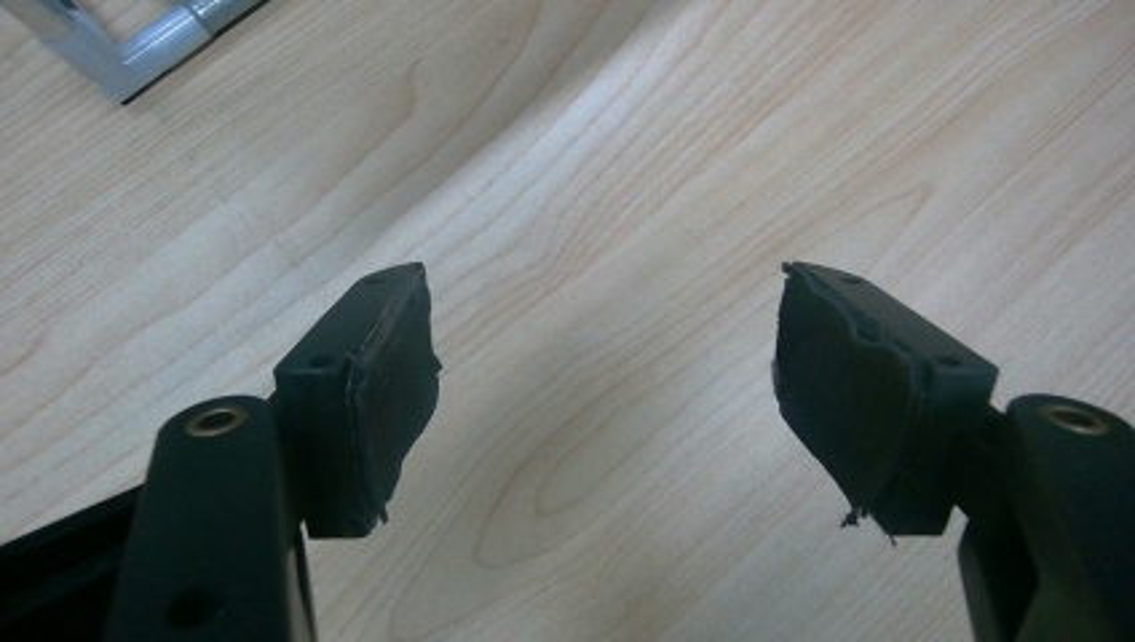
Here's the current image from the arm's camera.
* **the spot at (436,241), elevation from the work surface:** 0.000 metres
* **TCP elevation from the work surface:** 0.062 metres
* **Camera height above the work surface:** 0.168 metres
